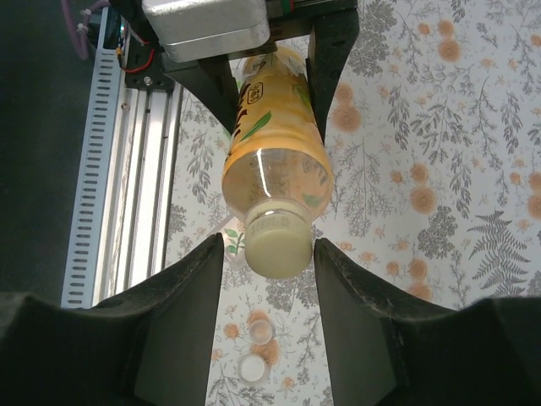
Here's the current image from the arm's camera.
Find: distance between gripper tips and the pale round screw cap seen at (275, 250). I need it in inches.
0.3 inches
